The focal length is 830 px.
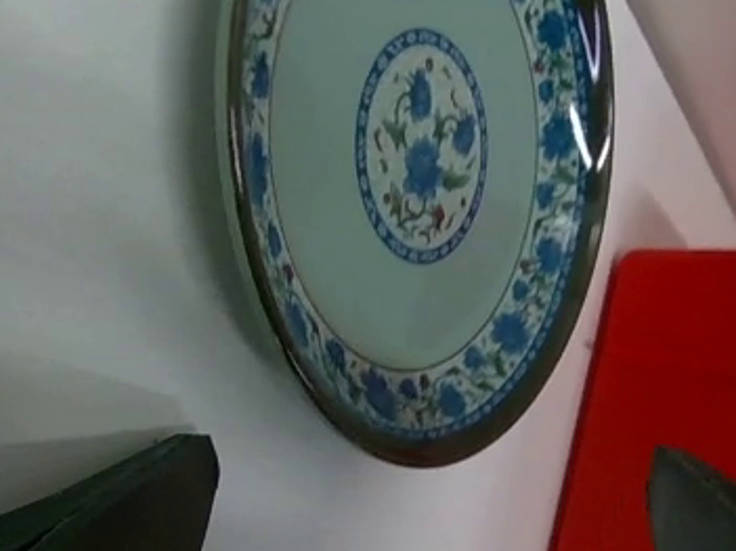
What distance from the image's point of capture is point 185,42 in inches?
5.52

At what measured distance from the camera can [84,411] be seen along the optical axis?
130mm

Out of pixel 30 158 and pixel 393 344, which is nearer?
pixel 30 158

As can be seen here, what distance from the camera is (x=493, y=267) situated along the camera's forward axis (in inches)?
8.59

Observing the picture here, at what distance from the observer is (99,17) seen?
0.421 ft

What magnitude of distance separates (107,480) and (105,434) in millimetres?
15

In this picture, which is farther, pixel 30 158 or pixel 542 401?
pixel 542 401

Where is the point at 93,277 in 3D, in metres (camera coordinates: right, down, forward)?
(-0.041, 0.001, 0.130)

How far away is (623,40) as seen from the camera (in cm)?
27.2

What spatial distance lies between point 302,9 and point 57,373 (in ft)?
0.256

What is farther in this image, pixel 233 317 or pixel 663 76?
pixel 663 76

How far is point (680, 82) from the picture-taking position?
0.327 m

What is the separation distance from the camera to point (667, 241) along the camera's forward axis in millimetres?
325

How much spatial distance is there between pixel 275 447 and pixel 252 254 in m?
0.046

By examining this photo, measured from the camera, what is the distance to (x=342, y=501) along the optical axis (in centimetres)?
18.0

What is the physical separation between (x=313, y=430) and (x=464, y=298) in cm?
5.8

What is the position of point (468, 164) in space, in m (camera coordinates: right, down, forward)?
(0.025, -0.027, 0.206)

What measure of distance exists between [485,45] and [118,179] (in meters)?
0.108

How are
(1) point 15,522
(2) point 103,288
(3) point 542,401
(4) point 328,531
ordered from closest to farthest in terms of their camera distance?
(1) point 15,522, (2) point 103,288, (4) point 328,531, (3) point 542,401

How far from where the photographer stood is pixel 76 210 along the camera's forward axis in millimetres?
127

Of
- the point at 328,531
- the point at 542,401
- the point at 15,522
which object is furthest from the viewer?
the point at 542,401

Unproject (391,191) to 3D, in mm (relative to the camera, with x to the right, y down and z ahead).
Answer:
(5, -18, 184)
